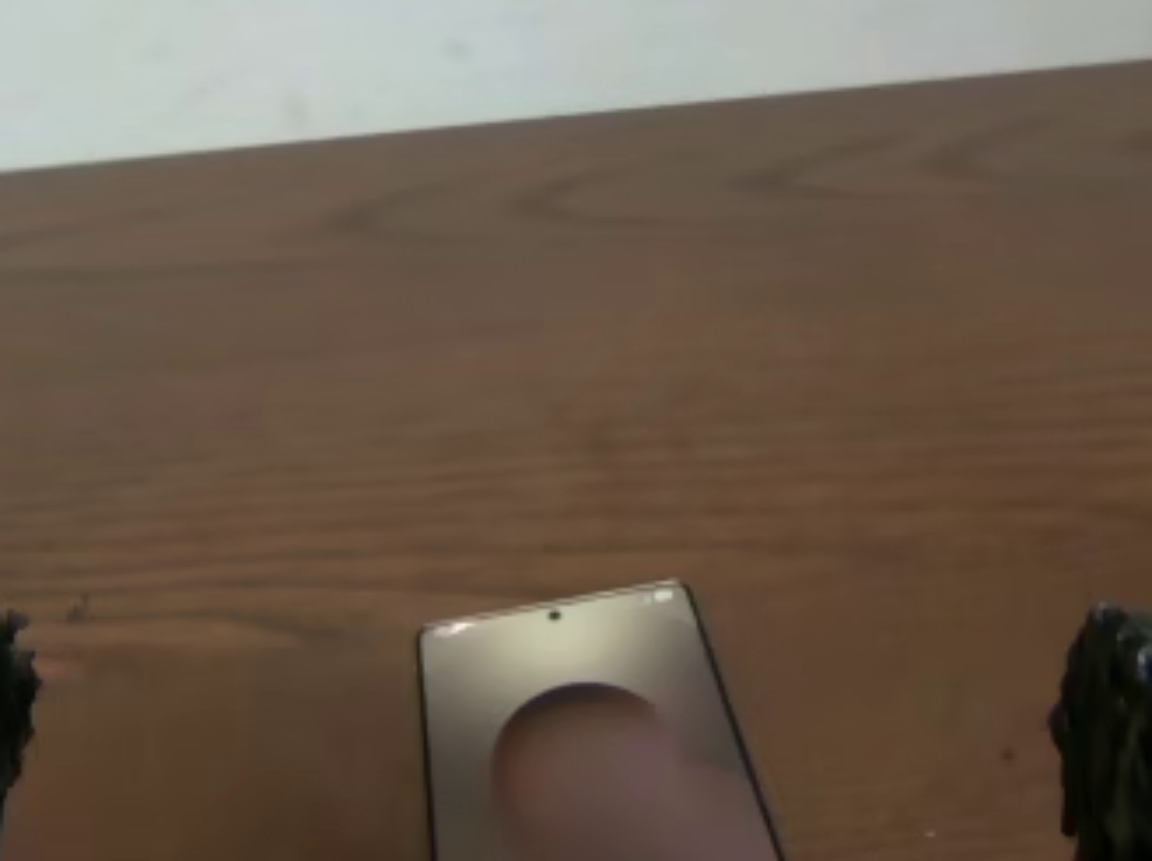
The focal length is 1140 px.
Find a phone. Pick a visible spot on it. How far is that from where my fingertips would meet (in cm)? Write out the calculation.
Where the fingertips would meet: pixel (539, 673), depth: about 9.5 cm
Phone: pixel (593, 792), depth: about 26.2 cm
Forward = object depth - fingertip depth = 26.2 - 9.5 = 16.7 cm
Right of the fingertips: about 1.1 cm
Down from the fingertips: about 8.7 cm
Distance = sqrt(forward^2 + right^2 + down^2) = sqrt(16.7^2 + 1.1^2 + 8.7^2) = 18.9 cm
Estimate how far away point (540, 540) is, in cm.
34.6
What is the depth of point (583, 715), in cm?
28.0
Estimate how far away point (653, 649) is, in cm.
29.5
